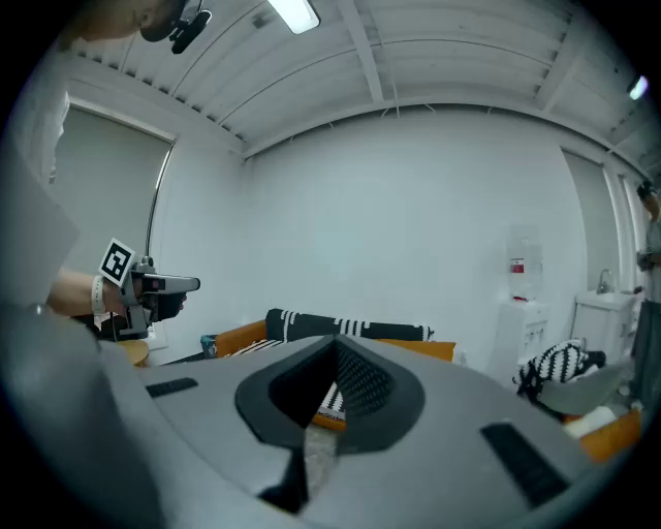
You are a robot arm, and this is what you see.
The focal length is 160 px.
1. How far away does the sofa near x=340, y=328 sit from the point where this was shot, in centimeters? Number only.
128.2
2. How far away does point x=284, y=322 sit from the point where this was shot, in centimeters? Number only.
149.4
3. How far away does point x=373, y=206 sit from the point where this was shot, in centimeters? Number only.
129.9
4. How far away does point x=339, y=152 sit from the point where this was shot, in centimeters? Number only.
145.5
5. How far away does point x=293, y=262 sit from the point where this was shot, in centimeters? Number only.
159.2
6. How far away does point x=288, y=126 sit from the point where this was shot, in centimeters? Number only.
158.3
